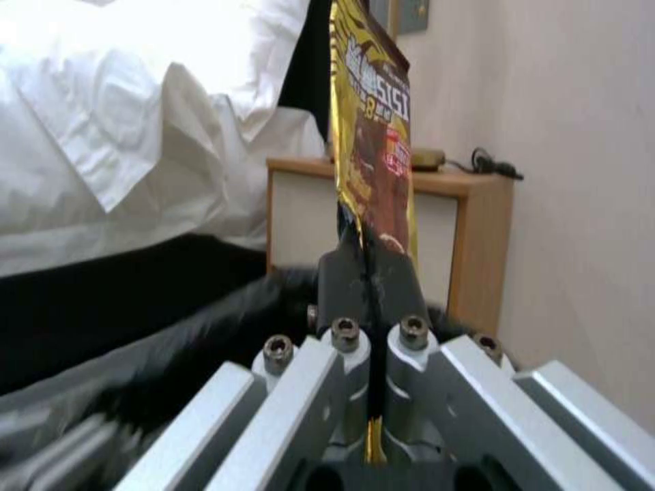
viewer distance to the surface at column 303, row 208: 0.615 meters.
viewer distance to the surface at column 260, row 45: 0.790 meters.
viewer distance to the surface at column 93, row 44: 0.437 meters.
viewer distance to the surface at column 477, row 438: 0.070 meters.
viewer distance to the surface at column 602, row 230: 0.614 meters.
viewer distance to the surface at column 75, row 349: 0.515 meters.
